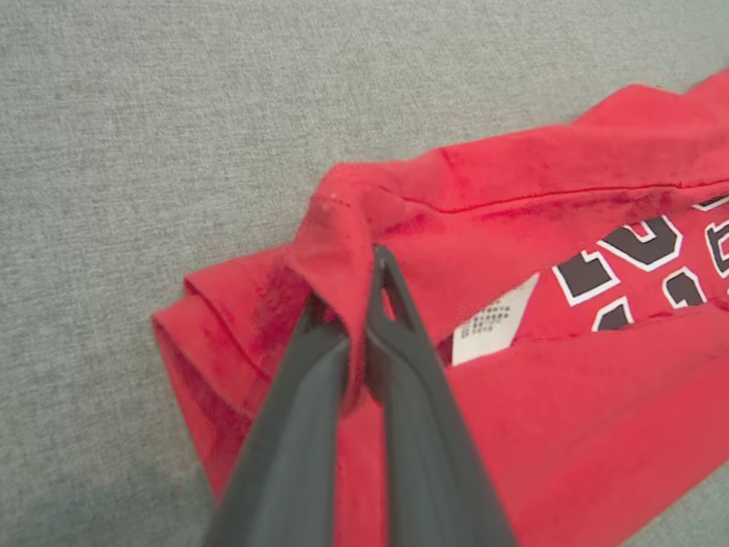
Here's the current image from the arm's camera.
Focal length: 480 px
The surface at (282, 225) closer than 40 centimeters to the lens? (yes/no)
Yes.
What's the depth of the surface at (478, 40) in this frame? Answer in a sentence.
The surface at (478, 40) is at a depth of 21.9 centimeters.
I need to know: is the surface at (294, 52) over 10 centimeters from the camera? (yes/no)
Yes.
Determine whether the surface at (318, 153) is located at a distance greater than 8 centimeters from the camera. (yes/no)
Yes.
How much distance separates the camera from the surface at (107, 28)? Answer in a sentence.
The camera depth at the surface at (107, 28) is 15.2 centimeters.
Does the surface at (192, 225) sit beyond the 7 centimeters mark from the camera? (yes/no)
Yes.
